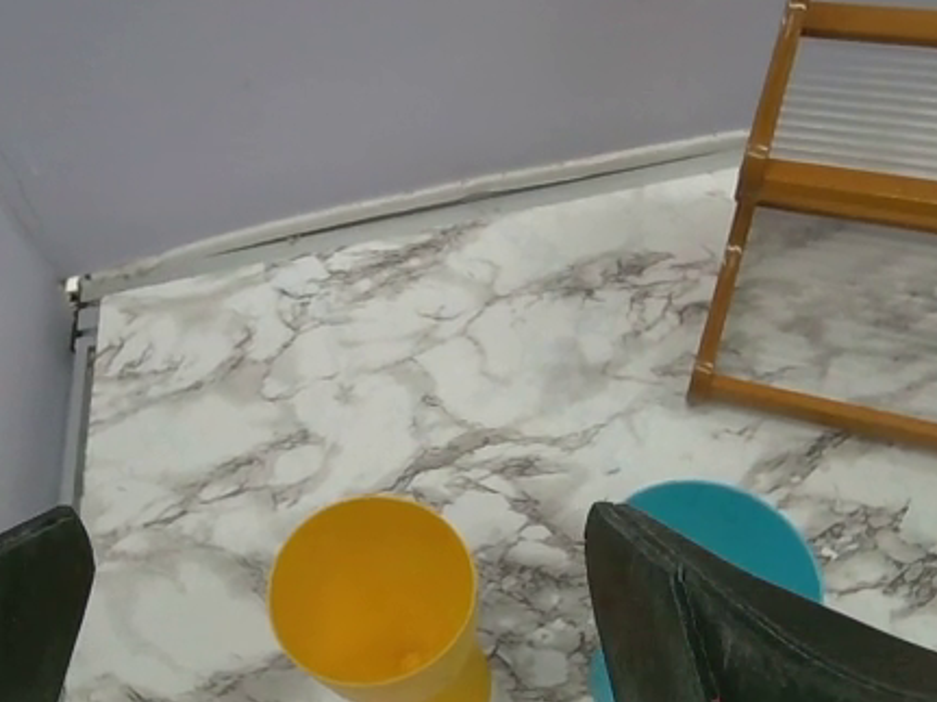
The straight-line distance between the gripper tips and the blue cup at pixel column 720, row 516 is 24.5 centimeters.
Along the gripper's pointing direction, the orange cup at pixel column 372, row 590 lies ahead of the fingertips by 11.7 centimeters.
